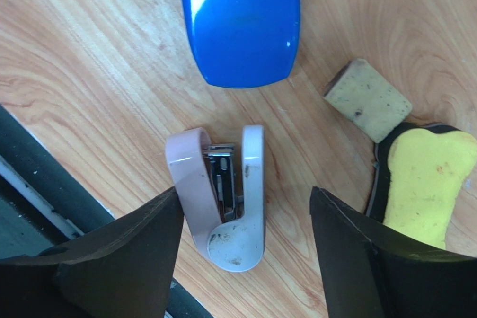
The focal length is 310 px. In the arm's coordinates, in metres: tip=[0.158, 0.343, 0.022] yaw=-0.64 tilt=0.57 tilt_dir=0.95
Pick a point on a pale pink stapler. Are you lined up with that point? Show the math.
Pale pink stapler: at (225, 214)
Spot straight below the gripper: (246, 194)
Error right in the image ≈ -0.009 m
Error up in the image ≈ 0.000 m
Image right, in the arm's axes = (cos(yaw), sin(yaw)) = (cos(-0.64), sin(-0.64)) = (0.802, -0.597)
Image up, in the arm's axes = (-sin(yaw), cos(yaw)) = (0.597, 0.802)
Move = error right · image right + error up · image up = -0.009 · (0.802, -0.597) + 0.000 · (0.597, 0.802) = (-0.007, 0.005) m
Goal = tip + move = (0.158, 0.343) + (-0.007, 0.005) = (0.151, 0.348) m
Distance to move = √((-0.007)² + 0.005²) = 0.009 m
Lined up (within 0.02 m)? 0.009 < 0.02, so yes
